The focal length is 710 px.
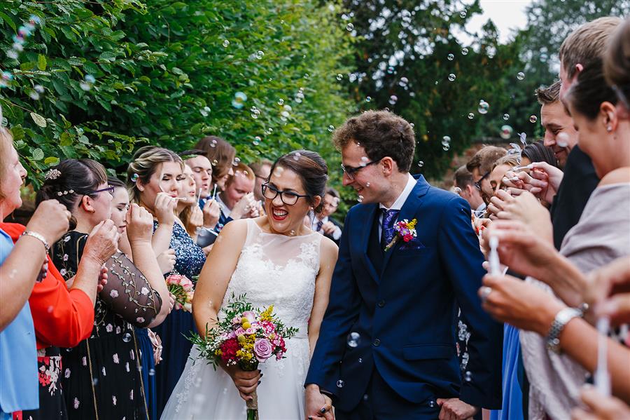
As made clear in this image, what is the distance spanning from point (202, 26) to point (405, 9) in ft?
56.8

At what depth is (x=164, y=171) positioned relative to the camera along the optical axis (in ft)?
18.2

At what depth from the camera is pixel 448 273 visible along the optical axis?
3.78m

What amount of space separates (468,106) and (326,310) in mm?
19792

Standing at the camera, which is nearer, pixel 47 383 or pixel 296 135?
pixel 47 383

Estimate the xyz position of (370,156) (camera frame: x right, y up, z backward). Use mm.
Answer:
(323, 313, -4117)

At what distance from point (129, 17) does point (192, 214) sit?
184cm

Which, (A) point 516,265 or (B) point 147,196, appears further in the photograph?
(B) point 147,196

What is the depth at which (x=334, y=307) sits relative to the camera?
13.5 ft

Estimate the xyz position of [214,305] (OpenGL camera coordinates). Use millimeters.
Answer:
(-631, -598, -4449)

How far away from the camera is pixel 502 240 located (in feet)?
6.63

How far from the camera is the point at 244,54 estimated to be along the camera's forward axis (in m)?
7.41

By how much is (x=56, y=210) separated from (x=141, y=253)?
60.8 inches

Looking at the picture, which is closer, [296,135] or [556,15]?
[296,135]

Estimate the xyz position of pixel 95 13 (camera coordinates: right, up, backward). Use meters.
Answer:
(-1.80, 1.61, -5.81)

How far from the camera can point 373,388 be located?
3.80 metres

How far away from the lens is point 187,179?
5855 millimetres

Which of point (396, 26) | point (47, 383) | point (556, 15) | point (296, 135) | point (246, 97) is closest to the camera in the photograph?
point (47, 383)

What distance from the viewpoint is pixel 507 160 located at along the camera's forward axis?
574 cm

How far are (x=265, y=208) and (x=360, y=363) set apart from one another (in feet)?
4.24

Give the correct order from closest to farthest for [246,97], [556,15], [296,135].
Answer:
[246,97]
[296,135]
[556,15]

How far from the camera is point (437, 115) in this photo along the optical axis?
75.5 feet

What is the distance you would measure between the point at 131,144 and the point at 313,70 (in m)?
7.81
